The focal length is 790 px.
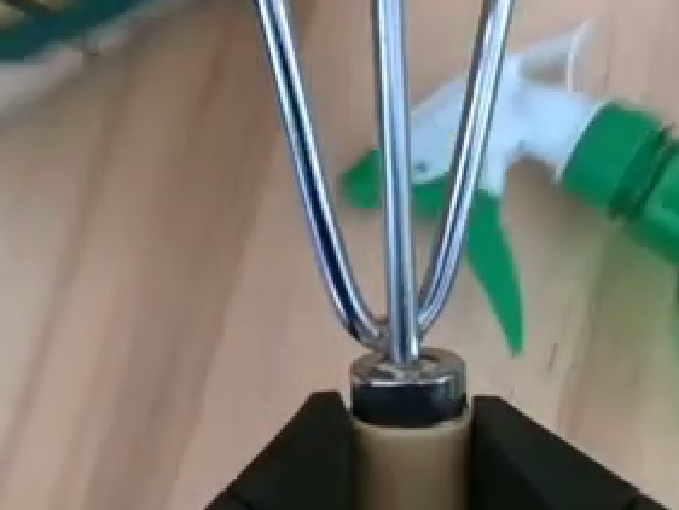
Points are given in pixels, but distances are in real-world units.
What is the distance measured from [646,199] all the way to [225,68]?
0.13 meters

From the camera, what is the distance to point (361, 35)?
253 mm

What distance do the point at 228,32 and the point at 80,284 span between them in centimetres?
9.0

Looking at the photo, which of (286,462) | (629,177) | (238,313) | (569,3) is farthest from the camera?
(569,3)

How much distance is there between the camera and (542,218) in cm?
25.1

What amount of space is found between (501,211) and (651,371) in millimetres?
70

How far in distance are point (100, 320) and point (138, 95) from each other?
0.231 ft

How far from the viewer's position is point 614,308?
249 millimetres

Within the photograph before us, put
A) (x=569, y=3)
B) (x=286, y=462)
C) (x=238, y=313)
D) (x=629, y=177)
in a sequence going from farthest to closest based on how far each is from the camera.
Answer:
(x=569, y=3) → (x=238, y=313) → (x=629, y=177) → (x=286, y=462)

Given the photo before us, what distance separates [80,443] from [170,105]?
10.7cm

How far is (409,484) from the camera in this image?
94 millimetres

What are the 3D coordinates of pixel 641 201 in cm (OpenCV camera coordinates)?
(8.4, -1.5, 21.8)

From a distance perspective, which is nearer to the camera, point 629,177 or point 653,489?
point 629,177

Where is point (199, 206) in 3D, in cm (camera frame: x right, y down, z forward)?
(-4.3, -1.5, 24.2)

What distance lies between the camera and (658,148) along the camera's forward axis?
0.22m

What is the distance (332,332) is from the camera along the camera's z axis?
241 mm

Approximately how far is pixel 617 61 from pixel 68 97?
17.5 centimetres

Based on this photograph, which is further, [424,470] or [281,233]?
[281,233]

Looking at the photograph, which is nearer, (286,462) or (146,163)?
(286,462)

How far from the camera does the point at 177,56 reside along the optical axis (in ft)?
0.81

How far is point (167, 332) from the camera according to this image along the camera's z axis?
9.32 inches

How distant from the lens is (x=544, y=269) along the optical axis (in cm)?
24.9

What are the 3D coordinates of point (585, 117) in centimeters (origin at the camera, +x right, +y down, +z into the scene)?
(7.1, -4.0, 22.9)
